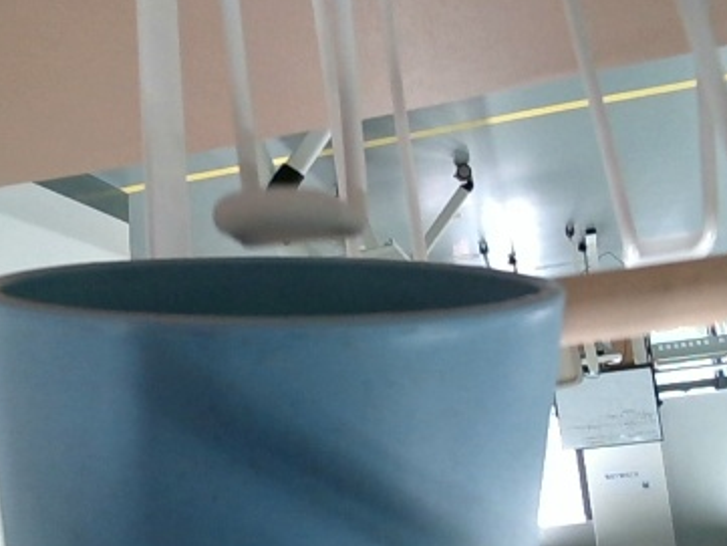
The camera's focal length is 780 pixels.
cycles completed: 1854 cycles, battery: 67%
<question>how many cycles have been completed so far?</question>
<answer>1854 cycles have been completed.</answer>
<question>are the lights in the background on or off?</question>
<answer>there's a bright glow back there, so they look on.</answer>
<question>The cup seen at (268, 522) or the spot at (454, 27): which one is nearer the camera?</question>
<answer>the cup seen at (268, 522)</answer>
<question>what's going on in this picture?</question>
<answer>a blue cup fills the front of the view with white wire bars behind it, and what looks like a room or lab with bright lights is in the background.</answer>
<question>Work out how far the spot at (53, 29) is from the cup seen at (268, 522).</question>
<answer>0.320 meters</answer>
